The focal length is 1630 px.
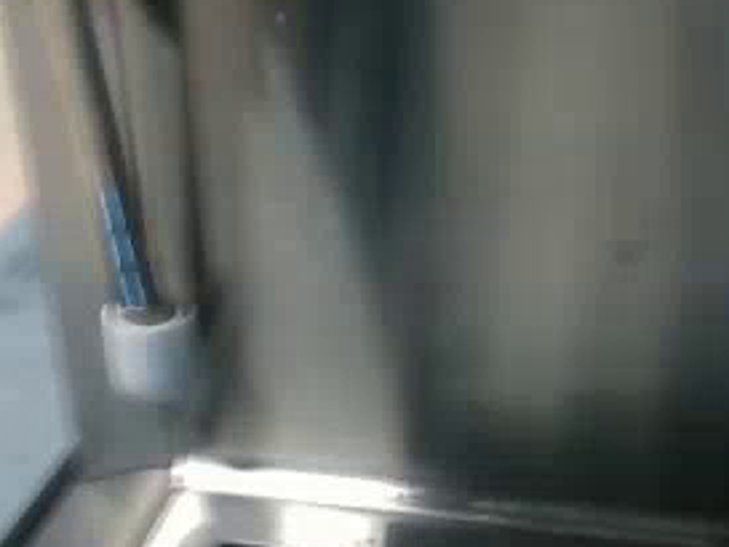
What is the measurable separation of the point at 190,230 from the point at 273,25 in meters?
0.040

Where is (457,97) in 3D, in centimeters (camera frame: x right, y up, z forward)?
(1.3, 2.5, 23.7)

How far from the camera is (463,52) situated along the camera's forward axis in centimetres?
23.4

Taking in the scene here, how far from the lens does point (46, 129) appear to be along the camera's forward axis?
26.4cm

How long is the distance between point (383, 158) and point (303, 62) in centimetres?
1.8

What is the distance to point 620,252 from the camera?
24.2cm

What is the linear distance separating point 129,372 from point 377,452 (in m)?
0.042

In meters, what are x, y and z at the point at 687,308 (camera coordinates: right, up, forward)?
(0.049, -0.005, 0.243)

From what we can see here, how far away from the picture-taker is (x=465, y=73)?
0.772ft

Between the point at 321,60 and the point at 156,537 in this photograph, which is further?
the point at 156,537

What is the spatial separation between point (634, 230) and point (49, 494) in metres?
0.118

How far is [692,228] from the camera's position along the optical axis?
23.6cm

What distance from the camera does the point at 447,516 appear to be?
27.2cm

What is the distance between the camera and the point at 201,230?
264mm

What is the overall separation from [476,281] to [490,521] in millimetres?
44

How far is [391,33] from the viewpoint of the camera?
0.774 feet

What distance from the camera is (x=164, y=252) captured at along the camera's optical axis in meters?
0.266

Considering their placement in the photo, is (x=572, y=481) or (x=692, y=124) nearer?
(x=692, y=124)

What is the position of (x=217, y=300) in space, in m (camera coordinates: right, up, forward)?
(-0.024, -0.004, 0.270)

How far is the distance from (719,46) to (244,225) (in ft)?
0.267
